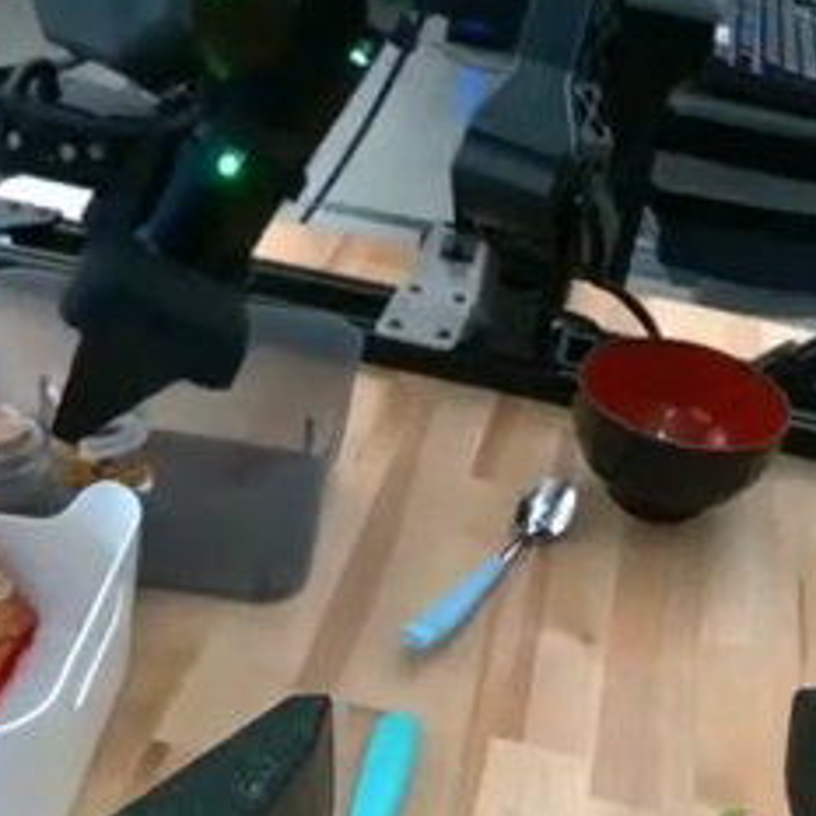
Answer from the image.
How wide is the red bowl where the fingers would close on it? Roughly is fine.
Answer: approximately 4 inches
how far away is the spoon at (551, 499) from the camera in this shot
Roughly is fine.
Answer: approximately 24 inches
How far apart are the spoon at (551, 499) and the red bowl at (677, 460) in real space, point to point? Roughly is fine.
Answer: approximately 3 inches
